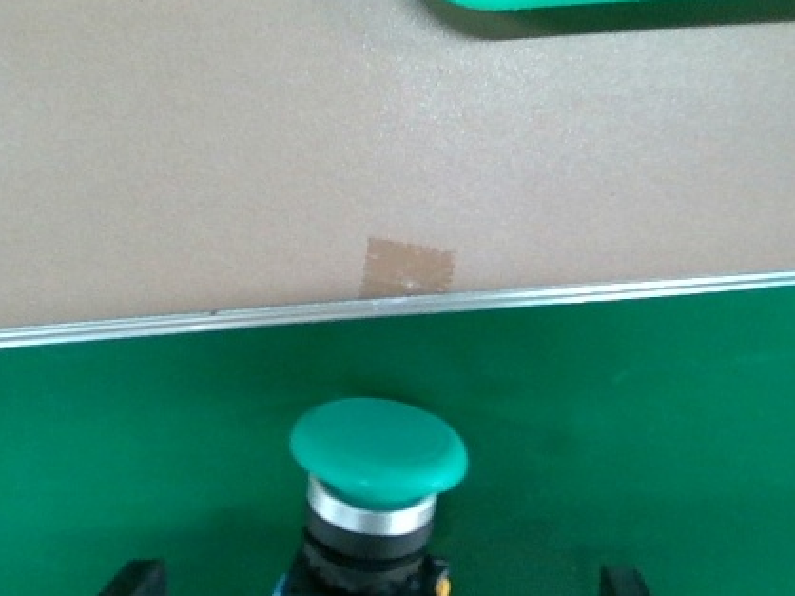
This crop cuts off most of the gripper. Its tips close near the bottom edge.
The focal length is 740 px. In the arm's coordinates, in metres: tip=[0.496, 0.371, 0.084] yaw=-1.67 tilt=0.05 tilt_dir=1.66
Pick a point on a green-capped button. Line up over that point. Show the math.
Green-capped button: at (362, 574)
Going straight down, the gripper lands at: (390, 585)
Gap right in the picture: about -0.005 m
Gap up in the picture: about 0.004 m
Picture right, in the arm's axes = (cos(yaw), sin(yaw)) = (cos(-1.67), sin(-1.67)) = (-0.099, -0.995)
Picture up, in the arm's axes = (-sin(yaw), cos(yaw)) = (0.995, -0.099)
Move = gap right * picture right + gap up * picture up = -0.005 * (-0.099, -0.995) + 0.004 * (0.995, -0.099) = (0.004, 0.005) m
Goal = tip + move = (0.496, 0.371) + (0.004, 0.005) = (0.500, 0.376) m
Distance to move = sqrt(0.004^2 + 0.005^2) = 0.006 m
Lined up to begin with (within 0.02 m)? 0.006 < 0.02, so yes
